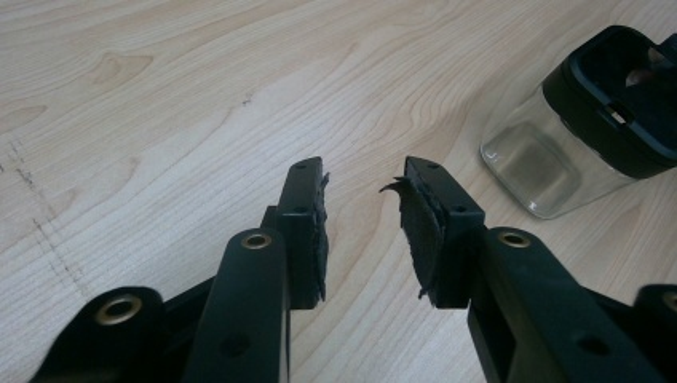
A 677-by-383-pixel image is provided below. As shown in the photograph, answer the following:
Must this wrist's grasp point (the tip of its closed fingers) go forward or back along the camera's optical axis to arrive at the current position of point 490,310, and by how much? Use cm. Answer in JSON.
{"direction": "back", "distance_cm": 4.1}

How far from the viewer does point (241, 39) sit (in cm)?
25.0

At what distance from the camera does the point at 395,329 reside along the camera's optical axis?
0.607 feet

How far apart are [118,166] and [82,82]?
2.55 inches

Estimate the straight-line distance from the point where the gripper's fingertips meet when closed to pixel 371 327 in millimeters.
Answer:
95

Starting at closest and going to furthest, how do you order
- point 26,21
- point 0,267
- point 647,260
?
point 0,267 < point 26,21 < point 647,260

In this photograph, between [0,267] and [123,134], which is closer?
[0,267]

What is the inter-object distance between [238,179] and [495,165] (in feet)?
0.571

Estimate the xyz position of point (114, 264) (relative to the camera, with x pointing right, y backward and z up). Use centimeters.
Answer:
(-11.1, -16.9, -3.6)

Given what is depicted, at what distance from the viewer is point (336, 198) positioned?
21.1cm

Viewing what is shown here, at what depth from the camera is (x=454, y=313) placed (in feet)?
0.641

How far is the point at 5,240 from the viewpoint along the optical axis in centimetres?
16.4

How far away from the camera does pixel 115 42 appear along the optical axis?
8.88 inches

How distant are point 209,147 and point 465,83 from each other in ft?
0.665

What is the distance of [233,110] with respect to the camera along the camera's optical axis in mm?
222

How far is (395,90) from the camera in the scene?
0.260 m

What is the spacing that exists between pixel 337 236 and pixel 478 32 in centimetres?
23.9

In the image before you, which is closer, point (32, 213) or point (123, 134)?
point (32, 213)

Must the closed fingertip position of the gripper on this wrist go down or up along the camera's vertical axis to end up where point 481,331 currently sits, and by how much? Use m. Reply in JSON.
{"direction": "down", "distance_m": 0.022}

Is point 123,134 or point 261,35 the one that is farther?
point 261,35

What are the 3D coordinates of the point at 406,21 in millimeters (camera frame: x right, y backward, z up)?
(58, -297, 146)

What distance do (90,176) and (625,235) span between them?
34.6 centimetres

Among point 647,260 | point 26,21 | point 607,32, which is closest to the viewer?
point 607,32

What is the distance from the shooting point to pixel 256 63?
0.797 feet

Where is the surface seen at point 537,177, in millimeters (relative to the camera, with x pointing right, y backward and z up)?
(127, -221, 9)

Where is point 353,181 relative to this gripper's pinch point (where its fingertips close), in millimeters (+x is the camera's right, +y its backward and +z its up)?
(0, -105, 14)

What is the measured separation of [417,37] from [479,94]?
0.235ft
